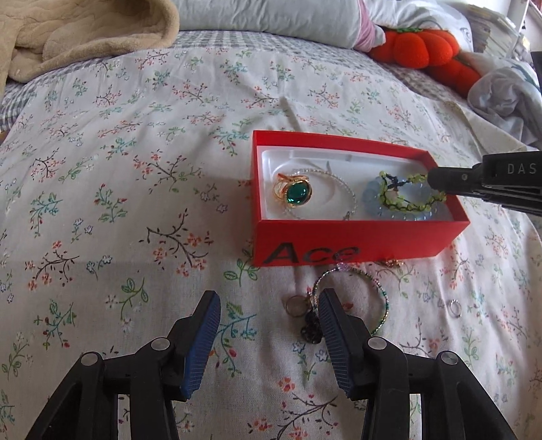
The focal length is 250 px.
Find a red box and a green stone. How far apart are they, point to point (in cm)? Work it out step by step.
Red box: pixel (287, 242), depth ~ 15.9 cm
Green stone: pixel (298, 194), depth ~ 16.9 cm
Offset across the image ~ 3.3 cm
Depth offset = 16.9 - 15.9 = 1.0 cm
Distance = sqrt(offset across the image**2 + depth offset**2) = sqrt(3.3**2 + 1.0**2) = 3.4 cm
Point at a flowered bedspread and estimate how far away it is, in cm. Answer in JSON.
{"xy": [125, 162], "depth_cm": 22.5}
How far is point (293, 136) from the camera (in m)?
0.197
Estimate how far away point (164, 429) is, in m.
0.040
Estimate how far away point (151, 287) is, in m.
0.159
